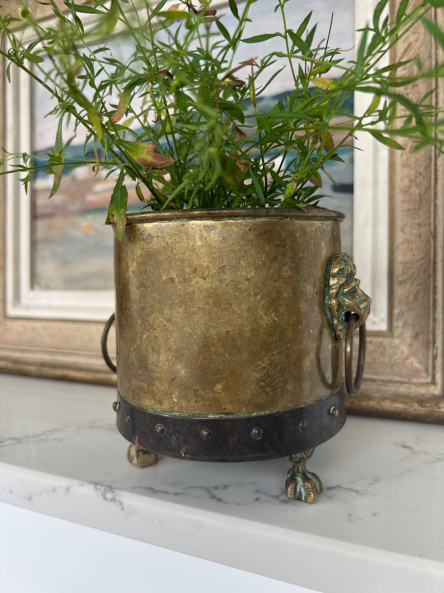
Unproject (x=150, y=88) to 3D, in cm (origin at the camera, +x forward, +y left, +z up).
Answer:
(41, 7, 20)

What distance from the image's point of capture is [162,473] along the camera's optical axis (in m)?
0.52

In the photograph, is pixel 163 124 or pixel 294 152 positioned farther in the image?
pixel 294 152

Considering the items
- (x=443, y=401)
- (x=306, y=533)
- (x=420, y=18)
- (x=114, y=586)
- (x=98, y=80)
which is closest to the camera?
(x=420, y=18)

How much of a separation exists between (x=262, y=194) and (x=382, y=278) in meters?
0.36

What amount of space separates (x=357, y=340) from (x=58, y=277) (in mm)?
644

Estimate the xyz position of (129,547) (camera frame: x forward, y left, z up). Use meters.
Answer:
(0.46, 0.10, -0.26)

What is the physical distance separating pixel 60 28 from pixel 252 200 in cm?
23

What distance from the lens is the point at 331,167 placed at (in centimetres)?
71

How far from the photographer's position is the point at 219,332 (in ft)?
1.36

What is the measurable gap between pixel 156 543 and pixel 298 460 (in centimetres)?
16

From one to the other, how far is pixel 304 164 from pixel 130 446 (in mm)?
390

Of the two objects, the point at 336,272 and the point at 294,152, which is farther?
the point at 294,152

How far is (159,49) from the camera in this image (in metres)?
0.39

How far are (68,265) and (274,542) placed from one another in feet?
2.39

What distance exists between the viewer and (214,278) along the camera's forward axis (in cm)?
41

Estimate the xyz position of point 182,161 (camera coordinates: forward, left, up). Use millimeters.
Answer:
(493, 44, 150)

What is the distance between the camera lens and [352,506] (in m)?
0.45

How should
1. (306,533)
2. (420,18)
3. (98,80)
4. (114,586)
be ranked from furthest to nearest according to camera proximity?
1. (98,80)
2. (114,586)
3. (306,533)
4. (420,18)

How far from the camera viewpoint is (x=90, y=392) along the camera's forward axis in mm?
866

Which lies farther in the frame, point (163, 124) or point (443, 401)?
point (443, 401)

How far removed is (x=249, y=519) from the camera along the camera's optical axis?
0.42m

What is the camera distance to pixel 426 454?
57 centimetres
